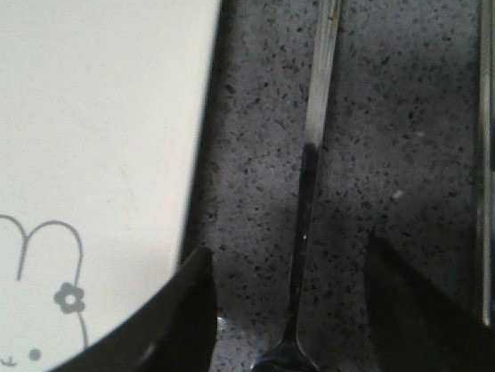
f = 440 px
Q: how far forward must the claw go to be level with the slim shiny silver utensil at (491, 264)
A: About 1.5 inches
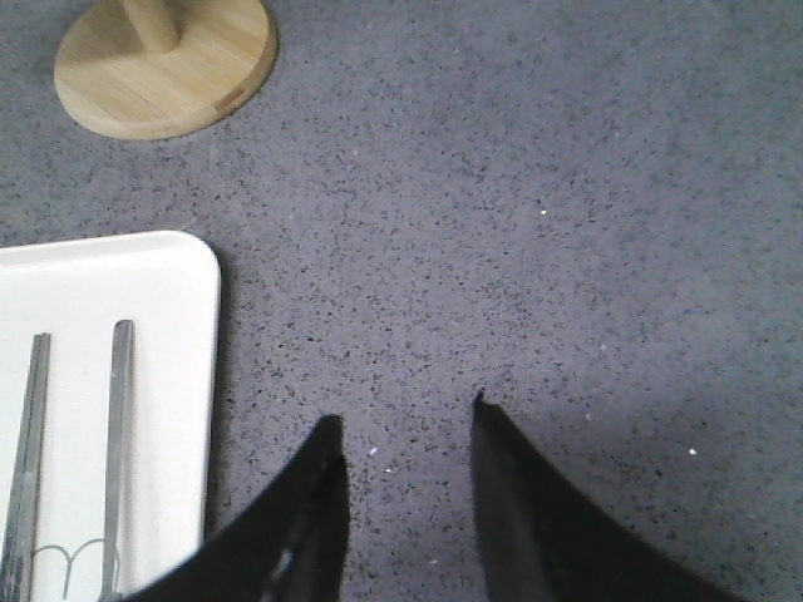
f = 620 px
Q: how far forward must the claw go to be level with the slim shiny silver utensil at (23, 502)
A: About 5.4 inches
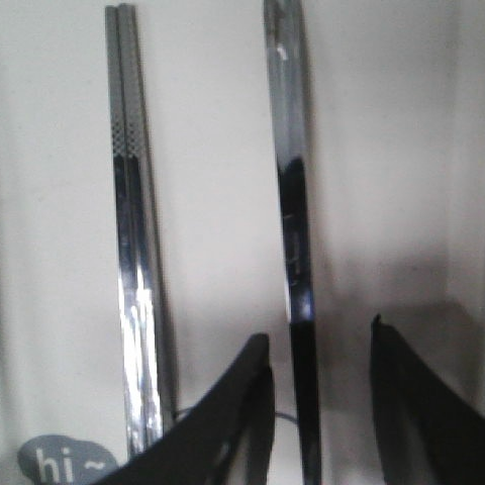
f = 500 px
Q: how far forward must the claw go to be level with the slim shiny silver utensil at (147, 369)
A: About 0.8 inches
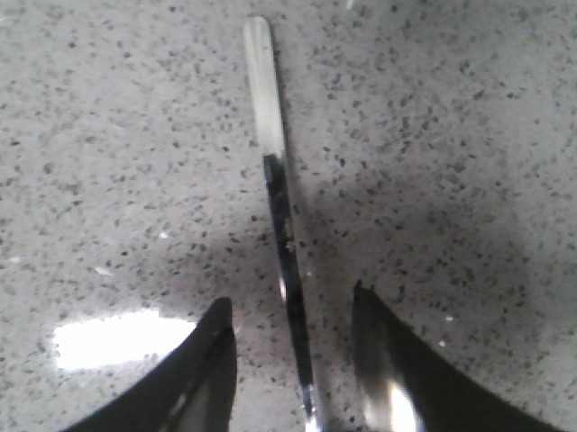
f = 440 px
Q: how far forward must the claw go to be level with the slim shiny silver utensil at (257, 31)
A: About 2.2 inches
